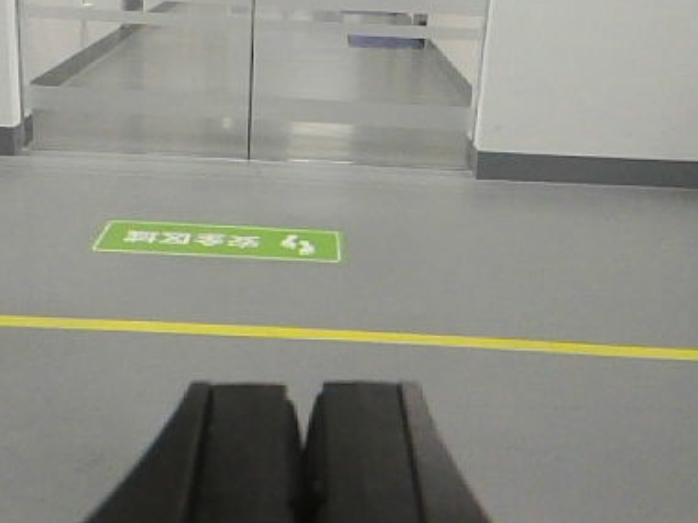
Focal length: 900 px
lens-to-spot at (x=212, y=494) distance:
0.3 feet
dist the spot at (x=68, y=272) to the spot at (x=259, y=342):
2.1 feet
the spot at (x=590, y=428) depth (from camera):
6.4 feet
depth gap the spot at (x=346, y=204) vs the spot at (x=68, y=272):
2.3 feet
range to the spot at (x=671, y=186):
12.0 feet
distance camera to the spot at (x=259, y=342):
7.1 feet
the spot at (x=35, y=197) distance from lens:
9.9 feet
